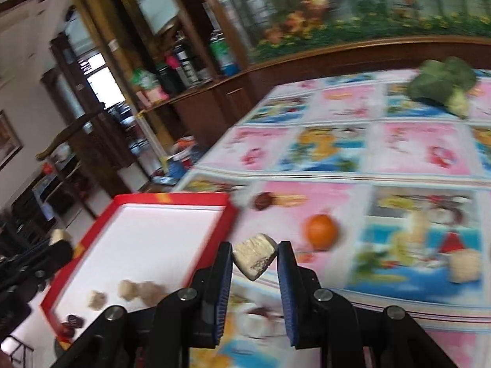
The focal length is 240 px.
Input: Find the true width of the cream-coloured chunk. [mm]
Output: About 22mm
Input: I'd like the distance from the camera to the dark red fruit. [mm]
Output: About 291mm
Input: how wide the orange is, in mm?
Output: About 34mm
